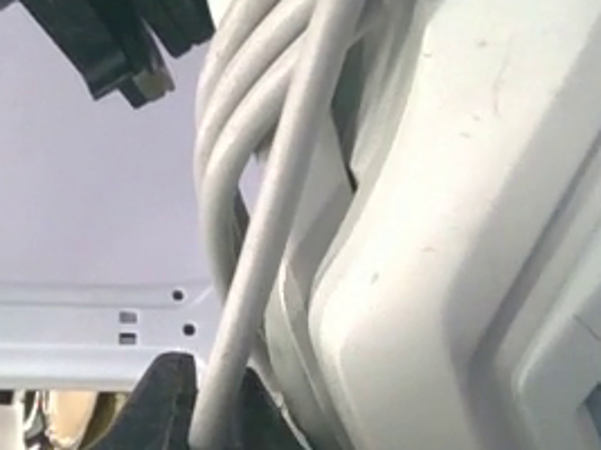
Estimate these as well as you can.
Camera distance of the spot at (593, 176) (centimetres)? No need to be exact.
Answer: About 8 cm.
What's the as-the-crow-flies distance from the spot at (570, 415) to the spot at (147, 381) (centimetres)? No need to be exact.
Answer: About 6 cm.
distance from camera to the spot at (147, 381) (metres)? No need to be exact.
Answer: About 0.13 m.
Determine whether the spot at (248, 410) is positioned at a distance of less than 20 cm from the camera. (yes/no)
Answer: Yes.
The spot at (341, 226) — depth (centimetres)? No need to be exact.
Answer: About 10 cm.
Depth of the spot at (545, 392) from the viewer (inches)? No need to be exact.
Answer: About 3 in.
